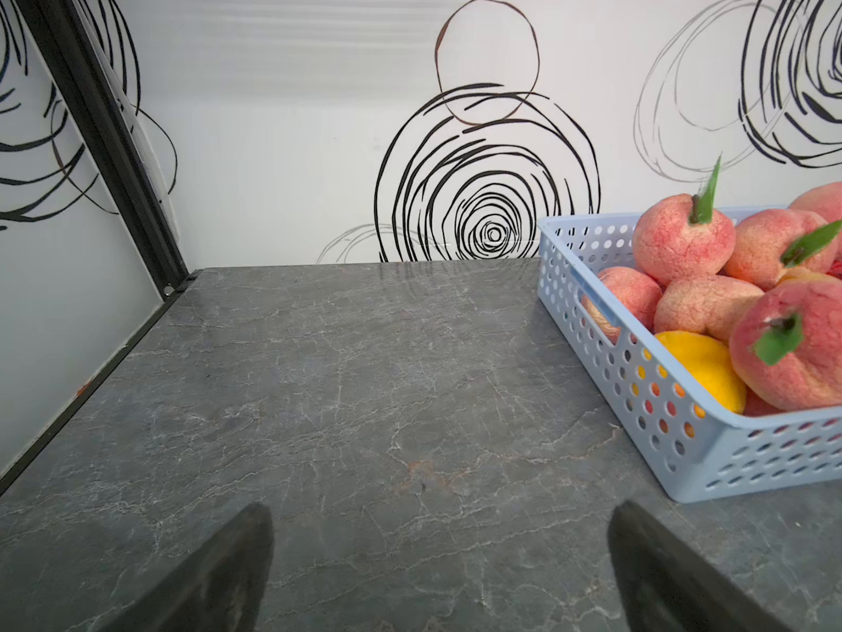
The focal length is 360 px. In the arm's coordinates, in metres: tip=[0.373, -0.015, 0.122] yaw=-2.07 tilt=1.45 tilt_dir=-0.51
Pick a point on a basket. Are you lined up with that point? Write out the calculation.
Basket: at (762, 450)
Going straight down, the gripper lands: below the image
Error right in the image ≈ 0.177 m
Error up in the image ≈ 0.072 m
Image right, in the arm's axes = (cos(yaw), sin(yaw)) = (cos(-2.07), sin(-2.07)) = (-0.479, -0.878)
Image up, in the arm's axes = (-sin(yaw), cos(yaw)) = (0.878, -0.479)
Move = error right * image right + error up * image up = 0.177 * (-0.479, -0.878) + 0.072 * (0.878, -0.479) = (-0.022, -0.190) m
Goal = tip + move = (0.373, -0.015) + (-0.022, -0.190) = (0.351, -0.205) m
Distance to move = sqrt((-0.022)^2 + (-0.190)^2) = 0.191 m
Lined up (within 0.02 m)? 0.191 >= 0.02, so no
